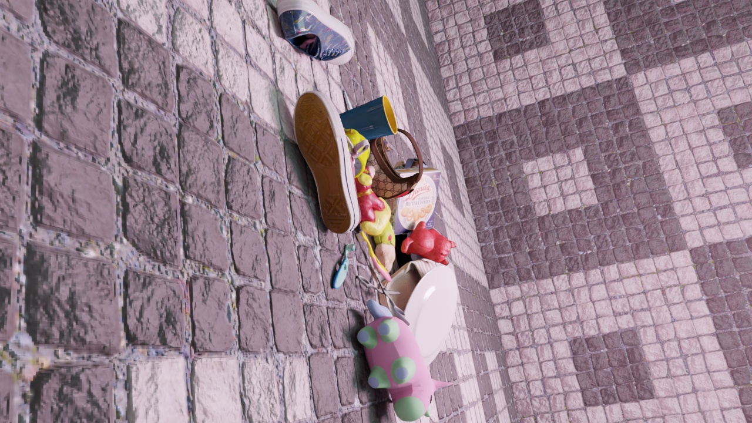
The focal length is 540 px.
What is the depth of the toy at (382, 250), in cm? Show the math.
Opposite edges: (389, 221), (389, 272)
Real span across the line of sight ≈ 10.9 cm
Span in the image = 272 − 221 = 51 px
Depth = focal length × real span / span in the image = 540 × 10.9 / 51 = 115.4 cm
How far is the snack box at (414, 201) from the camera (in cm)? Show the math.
Opposite edges: (413, 168), (409, 231)
Real span across the line of sight ≈ 14.8 cm
Span in the image = √((413 − 409)² + (231 − 168)²) = 63 px
Depth = focal length × real span / span in the image = 540 × 14.8 / 63 = 126.9 cm
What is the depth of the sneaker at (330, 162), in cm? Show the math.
Opposite edges: (307, 92), (349, 231)
Real span across the line of sight ≈ 24.4 cm
Span in the image = √((349 − 307)² + (231 − 92)²) = 145 px
Depth = focal length × real span / span in the image = 540 × 24.4 / 145 = 90.9 cm
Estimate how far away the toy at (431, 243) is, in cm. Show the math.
Opposite edges: (402, 243), (448, 263)
Real span across the line of sight ≈ 11.5 cm
Span in the image = √((448 − 402)² + (263 − 243)²) = 50 px
Depth = focal length × real span / span in the image = 540 × 11.5 / 50 = 124.2 cm
